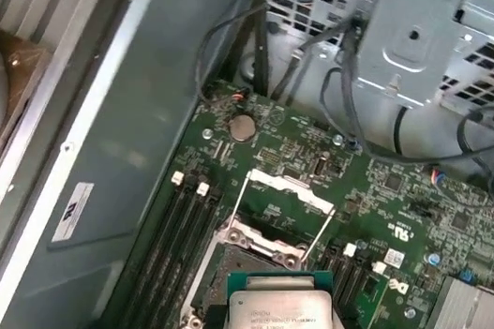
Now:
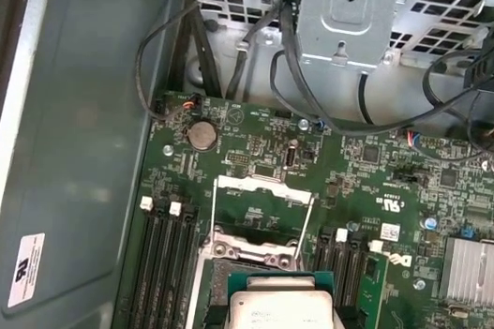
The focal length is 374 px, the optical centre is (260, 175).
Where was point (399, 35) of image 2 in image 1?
[447, 78]
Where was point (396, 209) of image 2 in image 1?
[405, 238]
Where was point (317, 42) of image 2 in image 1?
[373, 70]
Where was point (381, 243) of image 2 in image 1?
[384, 265]
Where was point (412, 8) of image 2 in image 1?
[466, 58]
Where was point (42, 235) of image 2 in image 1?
[92, 185]
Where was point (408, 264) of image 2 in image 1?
[403, 292]
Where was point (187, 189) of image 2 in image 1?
[217, 174]
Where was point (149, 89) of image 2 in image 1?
[204, 74]
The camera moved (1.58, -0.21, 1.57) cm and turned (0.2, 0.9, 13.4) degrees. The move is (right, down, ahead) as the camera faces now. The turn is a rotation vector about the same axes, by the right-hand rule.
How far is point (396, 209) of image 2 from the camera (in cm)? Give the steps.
Match in image 1: (405, 238)
Lens distortion: small
Corrected for the turn = (405, 238) rotated by (-0.2, -0.9, -13.4) degrees = (409, 204)
Disparity in x = 409 − 396 = 13 px
Pixels from centre = 409 − 260 = 149 px
Depth = (focal length × move right − pixels from centre × move ahead) ÷ disparity = (374 × 1.58 − 149 × 1.57) ÷ 13 = (590.92 − 233.93) ÷ 13 = 356.99 ÷ 13 = 27.5 cm
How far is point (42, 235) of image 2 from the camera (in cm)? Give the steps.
Match in image 1: (92, 185)
Lens distortion: small
Corrected for the turn = (92, 185) rotated by (-0.2, -0.9, -13.4) degrees = (92, 226)
Disparity in x = 92 − 42 = 50 px
Pixels from centre = 92 − 260 = -168 px
Depth = (focal length × move right − pixels from centre × move ahead) ÷ disparity = (374 × 1.58 − (-168) × 1.57) ÷ 50 = (590.92 − (-263.76)) ÷ 50 = 854.68 ÷ 50 = 17.1 cm
